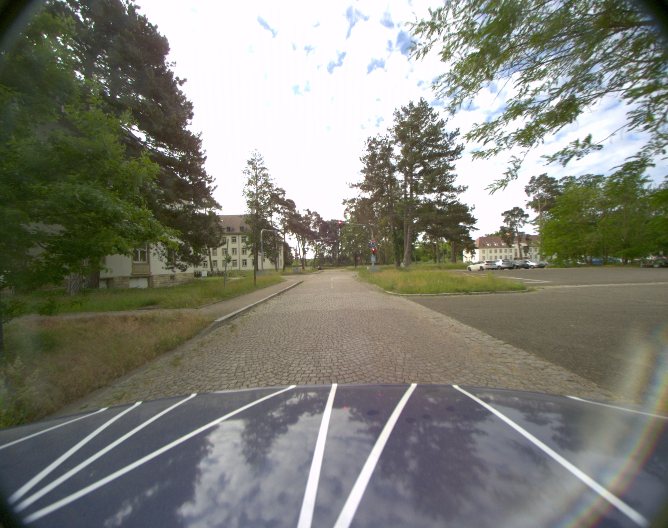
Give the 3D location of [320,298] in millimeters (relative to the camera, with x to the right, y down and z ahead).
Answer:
(-715, 1559, 11496)

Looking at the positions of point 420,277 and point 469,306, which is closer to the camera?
point 469,306

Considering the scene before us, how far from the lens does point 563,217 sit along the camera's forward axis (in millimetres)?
30172

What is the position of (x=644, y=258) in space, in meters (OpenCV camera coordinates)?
(31.82, -0.83, 24.13)

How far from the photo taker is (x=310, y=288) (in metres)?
17.1

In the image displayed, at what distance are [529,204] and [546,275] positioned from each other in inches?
2901

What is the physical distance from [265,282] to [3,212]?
15746 millimetres

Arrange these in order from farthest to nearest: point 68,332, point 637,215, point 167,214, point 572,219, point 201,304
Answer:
point 572,219, point 637,215, point 167,214, point 201,304, point 68,332

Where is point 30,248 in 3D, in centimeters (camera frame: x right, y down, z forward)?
(-469, -28, 361)

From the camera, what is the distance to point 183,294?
11141 millimetres

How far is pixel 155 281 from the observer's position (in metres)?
23.8

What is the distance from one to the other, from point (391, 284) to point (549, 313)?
25.0 feet

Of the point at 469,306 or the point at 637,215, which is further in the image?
the point at 637,215

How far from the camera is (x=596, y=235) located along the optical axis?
29.4 metres

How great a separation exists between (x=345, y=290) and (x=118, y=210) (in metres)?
12.1

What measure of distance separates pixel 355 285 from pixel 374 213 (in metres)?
13.8

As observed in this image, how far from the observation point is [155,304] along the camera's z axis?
9170 mm

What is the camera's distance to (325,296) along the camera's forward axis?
39.9ft

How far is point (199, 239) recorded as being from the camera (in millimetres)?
17221

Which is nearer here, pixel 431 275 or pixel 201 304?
pixel 201 304

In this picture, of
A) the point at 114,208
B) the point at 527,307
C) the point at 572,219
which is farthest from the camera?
the point at 572,219

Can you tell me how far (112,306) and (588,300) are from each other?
59.9 feet

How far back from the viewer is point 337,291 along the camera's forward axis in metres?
14.3
